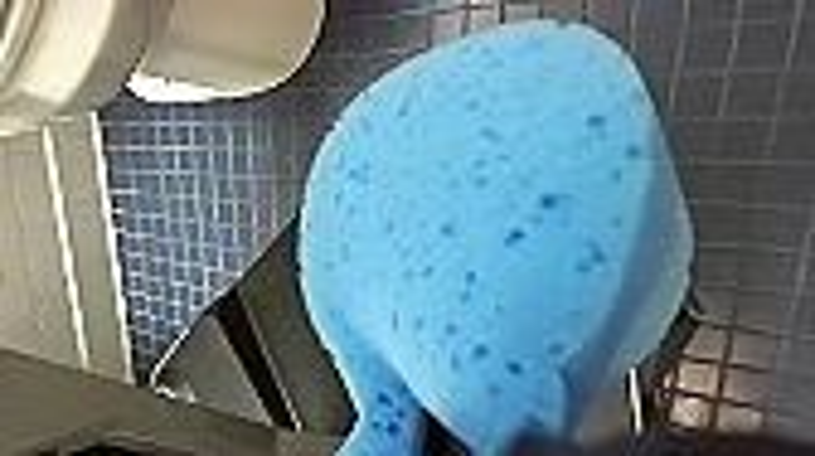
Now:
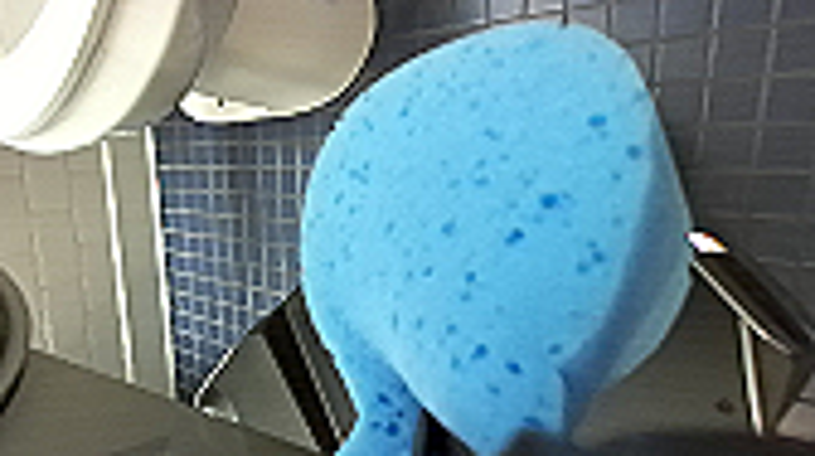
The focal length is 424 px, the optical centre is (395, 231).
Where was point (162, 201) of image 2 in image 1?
[110, 181]
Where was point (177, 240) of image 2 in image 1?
[127, 220]
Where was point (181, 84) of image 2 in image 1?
[125, 68]
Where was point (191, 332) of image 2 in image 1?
[146, 313]
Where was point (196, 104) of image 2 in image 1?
[143, 84]
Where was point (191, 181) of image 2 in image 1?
[140, 162]
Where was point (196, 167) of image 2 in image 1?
[145, 147]
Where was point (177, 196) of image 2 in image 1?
[125, 176]
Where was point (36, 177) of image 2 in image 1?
out of view
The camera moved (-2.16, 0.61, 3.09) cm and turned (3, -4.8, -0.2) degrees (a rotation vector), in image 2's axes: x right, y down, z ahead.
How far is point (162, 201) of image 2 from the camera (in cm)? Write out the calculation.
Same point in image 1: (110, 181)
Lens distortion: small
Corrected for the turn = (110, 181) rotated by (-3, 4.8, 0.2) degrees = (160, 204)
Disparity in y = 204 - 201 = 3 px, too small to triangulate
Depth: about 107.3 cm
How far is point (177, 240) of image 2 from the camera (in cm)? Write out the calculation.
Same point in image 1: (127, 220)
Lens distortion: small
Corrected for the turn = (127, 220) rotated by (-3, 4.8, 0.2) degrees = (174, 241)
Disparity in x = 174 - 177 = -3 px, too small to triangulate
Depth: about 106.6 cm
